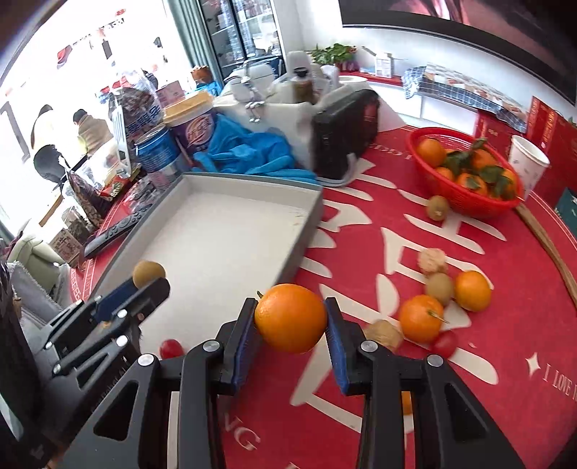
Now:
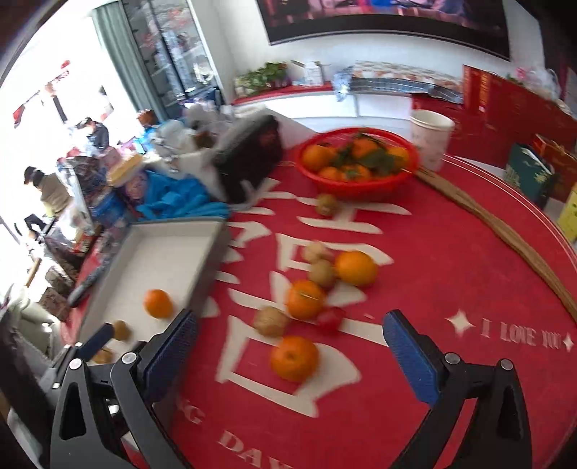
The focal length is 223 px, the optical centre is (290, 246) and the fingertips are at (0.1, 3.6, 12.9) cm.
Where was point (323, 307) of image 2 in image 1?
[439, 329]
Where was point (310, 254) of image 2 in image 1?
[430, 264]
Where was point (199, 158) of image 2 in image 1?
[296, 112]
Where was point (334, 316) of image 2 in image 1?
[450, 342]
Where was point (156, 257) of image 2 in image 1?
[213, 219]
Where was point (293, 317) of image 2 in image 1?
[405, 337]
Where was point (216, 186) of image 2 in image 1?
[309, 150]
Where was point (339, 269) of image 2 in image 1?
[460, 288]
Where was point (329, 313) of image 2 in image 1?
[446, 338]
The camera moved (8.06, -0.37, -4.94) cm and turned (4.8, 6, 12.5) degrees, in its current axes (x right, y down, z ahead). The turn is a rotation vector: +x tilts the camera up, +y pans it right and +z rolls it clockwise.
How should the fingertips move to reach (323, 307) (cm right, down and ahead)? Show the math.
Same point in image 1: (439, 329)
Lens distortion: too large to triangulate
Depth ≈ 18.2 cm
Right of the camera ≈ 2.8 cm
Down from the camera ≈ 5.1 cm
From the fingertips = (right, down, depth) - fingertips = (2.8, 5.1, 18.2) - (0.1, 3.6, 12.9) = (2.7, 1.5, 5.3) cm
Between the fingers? no
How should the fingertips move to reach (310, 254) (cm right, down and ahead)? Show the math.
Same point in image 1: (430, 264)
Lens distortion: too large to triangulate
Depth ≈ 22.0 cm
Right of the camera = (x - centre x) · depth / focal length = (310 - 290) · 22.0 / 223 = 2.0 cm
Down from the camera = (y - centre y) · depth / focal length = (254 - 246) · 22.0 / 223 = 0.8 cm
From the fingertips = (right, down, depth) - fingertips = (2.0, 0.8, 22.0) - (0.1, 3.6, 12.9) = (1.9, -2.8, 9.1) cm
Between the fingers? no
